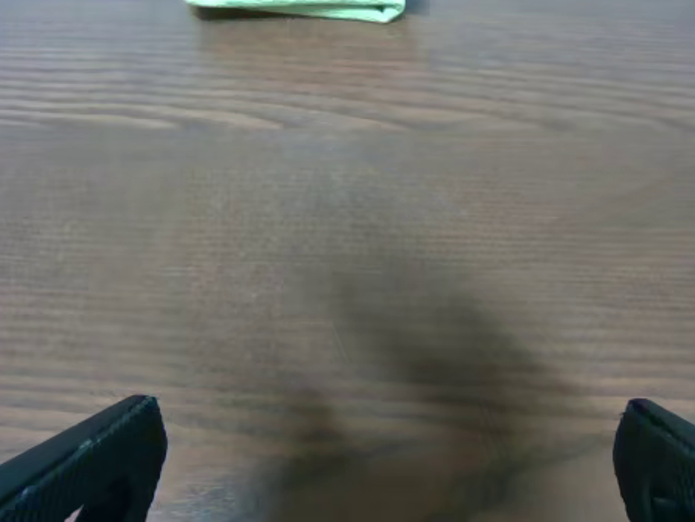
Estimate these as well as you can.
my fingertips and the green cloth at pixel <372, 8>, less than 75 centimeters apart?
Yes.
